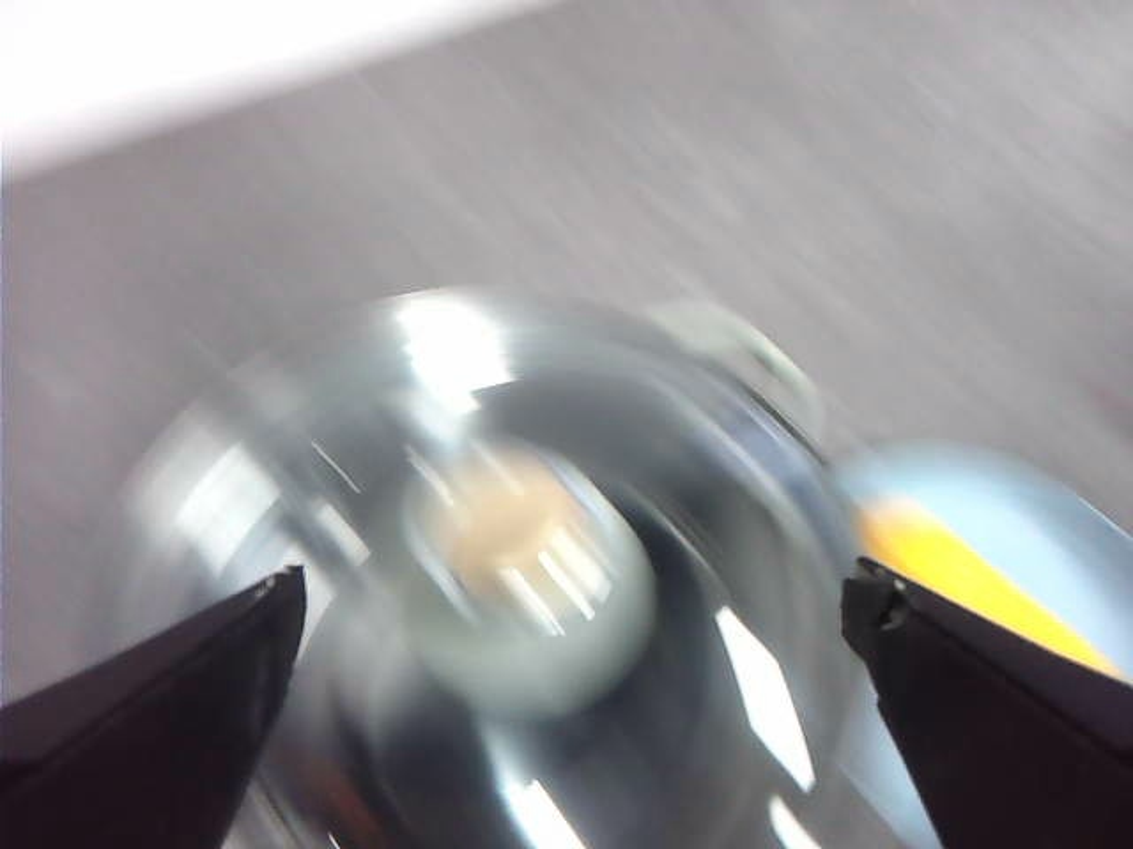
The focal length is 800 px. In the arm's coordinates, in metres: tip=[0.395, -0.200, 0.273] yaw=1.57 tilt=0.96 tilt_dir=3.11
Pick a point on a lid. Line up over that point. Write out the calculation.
Lid: at (516, 566)
Going straight down, the gripper lands at: (565, 825)
Offset right in the picture ≈ -0.016 m
Offset up in the picture ≈ 0.047 m
Picture right, in the arm's axes = (cos(yaw), sin(yaw)) = (cos(1.57), sin(1.57)) = (0.001, 1.000)
Picture up, in the arm's axes = (-sin(yaw), cos(yaw)) = (-1.000, 0.001)
Move = offset right × picture right + offset up × picture up = -0.016 × (0.001, 1.000) + 0.047 × (-1.000, 0.001) = (-0.047, -0.016) m
Goal = tip + move = (0.395, -0.200) + (-0.047, -0.016) = (0.348, -0.216) m
Distance to move = √((-0.047)² + (-0.016)²) = 0.050 m
Lined up before the move (within 0.02 m)? 0.050 ≥ 0.02, so no
